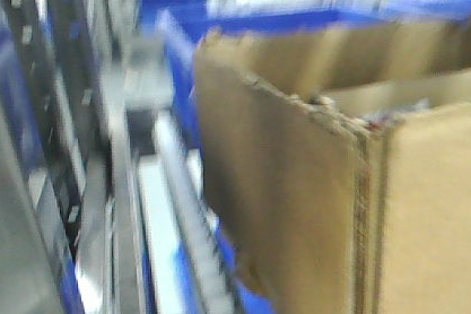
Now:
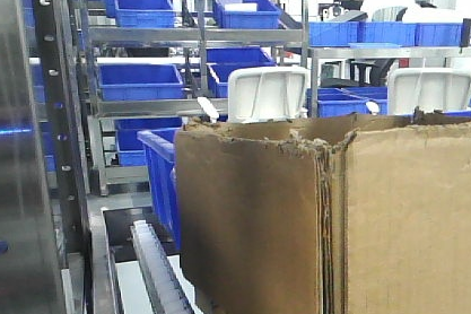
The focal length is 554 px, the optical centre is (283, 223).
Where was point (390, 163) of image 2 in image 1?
[441, 147]
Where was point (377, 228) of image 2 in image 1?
[419, 221]
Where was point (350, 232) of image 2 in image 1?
[388, 229]
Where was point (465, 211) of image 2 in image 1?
out of view
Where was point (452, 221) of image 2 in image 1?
out of view
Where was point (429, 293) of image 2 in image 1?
out of view
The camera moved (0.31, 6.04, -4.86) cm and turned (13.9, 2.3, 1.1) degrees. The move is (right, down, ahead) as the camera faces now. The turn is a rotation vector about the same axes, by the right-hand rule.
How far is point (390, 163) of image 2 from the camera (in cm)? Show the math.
In image 1: (441, 147)
Lens distortion: small
Corrected for the turn = (441, 147) rotated by (-13.9, -2.3, -1.1) degrees = (416, 279)
Parallax in y = 279 - 163 = 116 px
Pixels from centre = 279 - 223 = 56 px
Depth = (focal length * move down - pixels from centre * move ahead) / parallax = (554 * 6.04 - 56 * (-4.86)) / 116 = (3346.16 - (-272.16)) / 116 = 3618.32 / 116 = 31.2 cm
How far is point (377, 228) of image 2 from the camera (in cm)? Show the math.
In image 1: (419, 221)
Lens distortion: small
Corrected for the turn = (419, 221) rotated by (-13.9, -2.3, -1.1) degrees = (400, 355)
Parallax in y = 355 - 228 = 127 px
Pixels from centre = 355 - 223 = 132 px
Depth = (focal length * move down - pixels from centre * move ahead) / parallax = (554 * 6.04 - 132 * (-4.86)) / 127 = (3346.16 - (-641.52)) / 127 = 3987.68 / 127 = 31.4 cm
